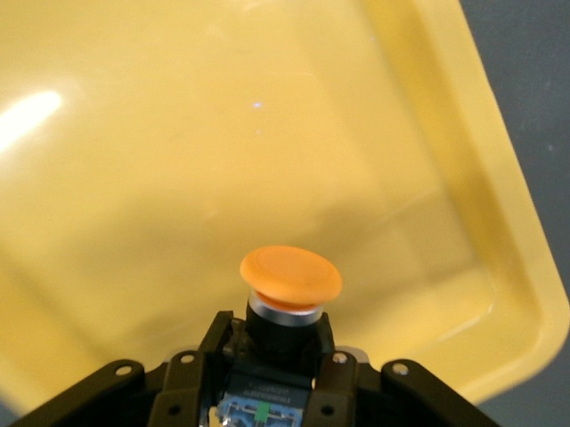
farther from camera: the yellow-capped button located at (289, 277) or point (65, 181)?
point (65, 181)

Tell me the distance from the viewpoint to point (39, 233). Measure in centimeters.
17.0 centimeters

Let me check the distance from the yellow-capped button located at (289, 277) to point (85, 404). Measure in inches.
2.7 inches

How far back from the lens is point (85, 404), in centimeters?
9.4 centimeters

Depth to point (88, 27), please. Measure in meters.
0.144 meters

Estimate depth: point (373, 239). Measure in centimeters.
18.4 centimeters

